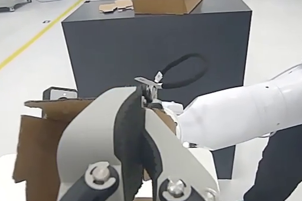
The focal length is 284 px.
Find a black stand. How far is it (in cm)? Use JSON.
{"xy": [159, 52], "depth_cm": 112.2}
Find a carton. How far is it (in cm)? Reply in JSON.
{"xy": [40, 154], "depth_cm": 17.3}
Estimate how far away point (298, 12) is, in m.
3.782
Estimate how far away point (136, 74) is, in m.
1.183
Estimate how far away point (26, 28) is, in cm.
414.9
